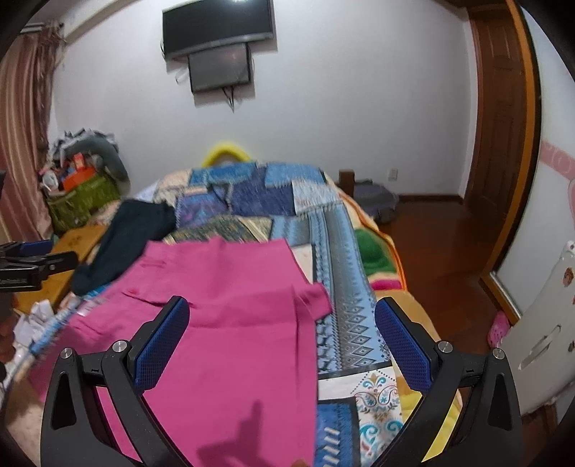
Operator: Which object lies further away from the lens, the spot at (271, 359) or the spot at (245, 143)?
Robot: The spot at (245, 143)
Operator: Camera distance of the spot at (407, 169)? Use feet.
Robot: About 5.1 feet
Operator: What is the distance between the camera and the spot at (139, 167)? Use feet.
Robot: About 4.8 feet
